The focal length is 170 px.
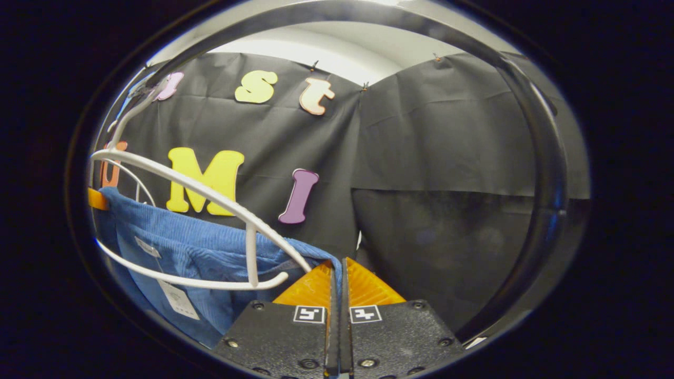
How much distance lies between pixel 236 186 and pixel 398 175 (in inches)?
24.91

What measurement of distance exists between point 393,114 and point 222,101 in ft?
2.507

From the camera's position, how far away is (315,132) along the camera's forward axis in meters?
0.727

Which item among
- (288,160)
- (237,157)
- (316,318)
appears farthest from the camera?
(288,160)

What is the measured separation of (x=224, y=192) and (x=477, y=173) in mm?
858

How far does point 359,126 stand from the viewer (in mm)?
853

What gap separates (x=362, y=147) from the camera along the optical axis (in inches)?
32.16

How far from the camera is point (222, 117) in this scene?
1.590 feet

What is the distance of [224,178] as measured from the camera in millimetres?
525

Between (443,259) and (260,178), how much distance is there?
74.9 cm

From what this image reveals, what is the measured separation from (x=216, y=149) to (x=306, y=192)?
43.5 centimetres

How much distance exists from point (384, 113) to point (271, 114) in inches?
20.66

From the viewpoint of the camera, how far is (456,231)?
42.7cm

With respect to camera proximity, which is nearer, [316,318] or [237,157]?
[316,318]

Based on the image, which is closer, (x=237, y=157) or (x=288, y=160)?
(x=237, y=157)

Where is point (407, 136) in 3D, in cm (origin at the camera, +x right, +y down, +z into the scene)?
(28.3, -26.7, 61.0)

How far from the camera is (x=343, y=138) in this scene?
2.713ft

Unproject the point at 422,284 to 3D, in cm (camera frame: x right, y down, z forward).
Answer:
(31.2, 38.0, 47.9)

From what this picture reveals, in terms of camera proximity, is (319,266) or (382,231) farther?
(382,231)

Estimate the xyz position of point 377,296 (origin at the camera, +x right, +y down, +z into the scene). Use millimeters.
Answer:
(23, 68, 80)

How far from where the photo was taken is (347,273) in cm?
11.5

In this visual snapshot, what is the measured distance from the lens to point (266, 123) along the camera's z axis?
0.589 meters

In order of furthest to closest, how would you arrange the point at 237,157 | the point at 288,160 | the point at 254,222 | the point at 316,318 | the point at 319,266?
the point at 288,160 → the point at 237,157 → the point at 319,266 → the point at 254,222 → the point at 316,318
